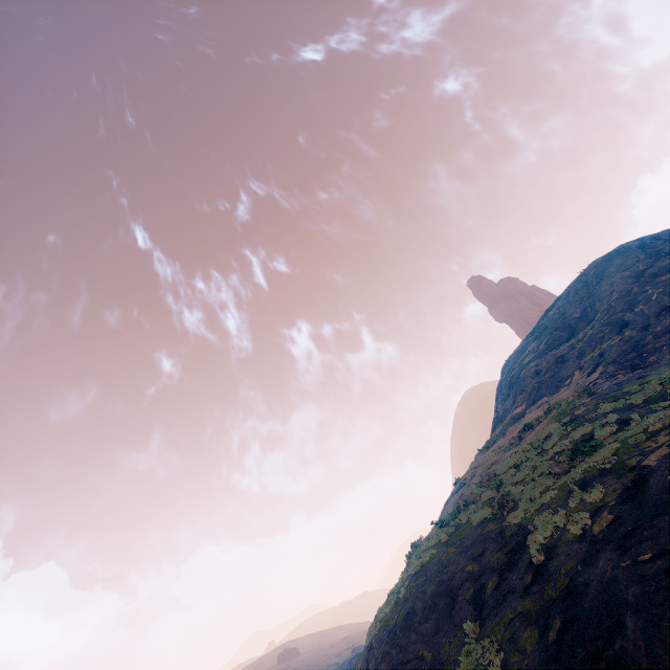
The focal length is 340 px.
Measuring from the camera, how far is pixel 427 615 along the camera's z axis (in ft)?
40.9

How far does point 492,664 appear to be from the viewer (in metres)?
8.97

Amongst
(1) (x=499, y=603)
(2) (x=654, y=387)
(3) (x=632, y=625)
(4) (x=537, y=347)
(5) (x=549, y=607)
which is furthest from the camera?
(4) (x=537, y=347)

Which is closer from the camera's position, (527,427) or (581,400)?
(581,400)

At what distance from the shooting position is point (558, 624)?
27.2ft

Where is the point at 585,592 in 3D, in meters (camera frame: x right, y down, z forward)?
(6.19, 6.35, 8.27)

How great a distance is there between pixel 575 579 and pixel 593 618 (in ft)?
3.46

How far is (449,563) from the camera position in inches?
545

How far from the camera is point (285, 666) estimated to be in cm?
7431

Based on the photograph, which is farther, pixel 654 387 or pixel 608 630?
pixel 654 387

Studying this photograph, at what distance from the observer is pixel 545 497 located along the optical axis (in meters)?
12.7

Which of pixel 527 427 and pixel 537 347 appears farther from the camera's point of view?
pixel 537 347

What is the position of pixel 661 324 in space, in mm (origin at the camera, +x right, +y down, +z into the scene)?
(24564, -828, 25234)

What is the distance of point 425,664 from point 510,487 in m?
8.38

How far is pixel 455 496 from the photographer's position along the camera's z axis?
2486 cm

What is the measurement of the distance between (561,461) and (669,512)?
5.68m

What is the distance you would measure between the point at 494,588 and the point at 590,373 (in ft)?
75.1

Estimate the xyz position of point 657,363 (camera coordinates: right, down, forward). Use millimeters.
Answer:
(20908, 1864, 21688)

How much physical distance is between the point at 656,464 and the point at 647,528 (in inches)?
102

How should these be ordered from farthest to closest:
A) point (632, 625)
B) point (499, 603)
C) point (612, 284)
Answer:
1. point (612, 284)
2. point (499, 603)
3. point (632, 625)

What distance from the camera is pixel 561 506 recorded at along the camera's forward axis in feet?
38.1

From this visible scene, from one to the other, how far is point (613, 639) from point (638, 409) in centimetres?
1128

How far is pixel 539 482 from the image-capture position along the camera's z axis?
14.4m
